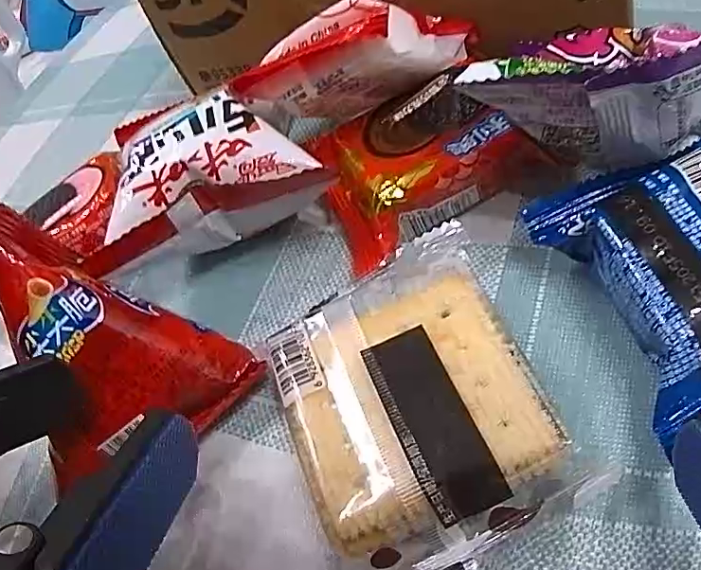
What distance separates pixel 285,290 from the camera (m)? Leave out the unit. 0.207
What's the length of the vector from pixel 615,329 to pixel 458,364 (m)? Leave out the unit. 0.049
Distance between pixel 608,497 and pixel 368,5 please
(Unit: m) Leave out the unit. 0.162
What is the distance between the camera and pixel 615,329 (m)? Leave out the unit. 0.155
